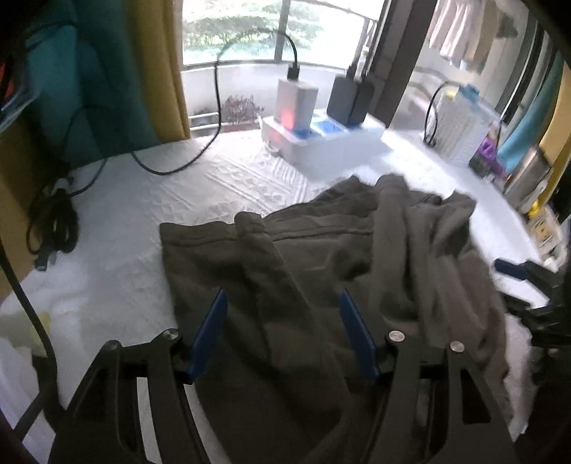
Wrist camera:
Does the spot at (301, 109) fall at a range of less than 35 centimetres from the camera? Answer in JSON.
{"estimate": true}
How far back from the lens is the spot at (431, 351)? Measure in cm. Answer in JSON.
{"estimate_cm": 6}
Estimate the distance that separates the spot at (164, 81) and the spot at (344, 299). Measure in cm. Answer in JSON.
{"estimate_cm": 25}
